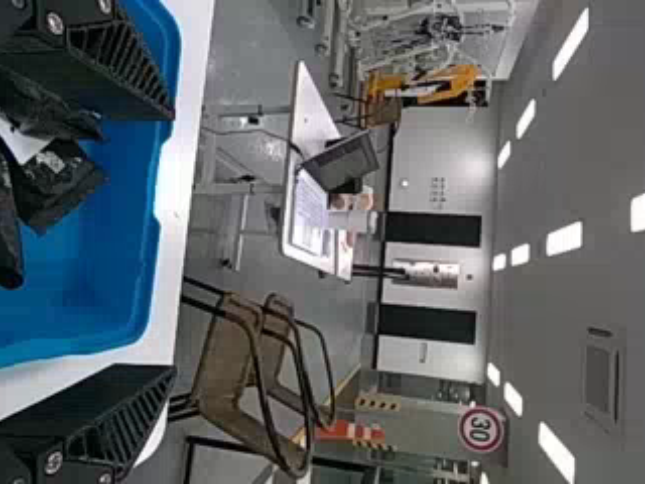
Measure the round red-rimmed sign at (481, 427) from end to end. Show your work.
Physical span ≈ 47.8 cm
Opposite edges: (481, 408), (481, 452)
Span in pixels = 452 - 408 = 44 px
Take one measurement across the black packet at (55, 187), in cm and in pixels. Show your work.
Physical span ≈ 4.7 cm
Opposite edges: (33, 159), (72, 208)
Span in pixels = sqrt((72 - 33)^2 + (208 - 159)^2) = 63 px
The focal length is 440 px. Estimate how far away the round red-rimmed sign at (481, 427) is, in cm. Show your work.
Depth = focal length * physical span / span in pixels = 440 * 47.8 / 44 = 478.0 cm
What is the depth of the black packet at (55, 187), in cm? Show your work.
Depth = focal length * physical span / span in pixels = 440 * 4.7 / 63 = 32.8 cm
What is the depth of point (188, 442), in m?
2.174
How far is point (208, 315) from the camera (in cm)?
228.5
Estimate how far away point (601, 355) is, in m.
3.831
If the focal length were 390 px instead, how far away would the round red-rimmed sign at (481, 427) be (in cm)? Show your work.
Depth = focal length * physical span / span in pixels = 390 * 47.8 / 44 = 423.7 cm
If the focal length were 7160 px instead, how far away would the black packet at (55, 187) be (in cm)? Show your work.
Depth = focal length * physical span / span in pixels = 7160 * 4.7 / 63 = 534.2 cm
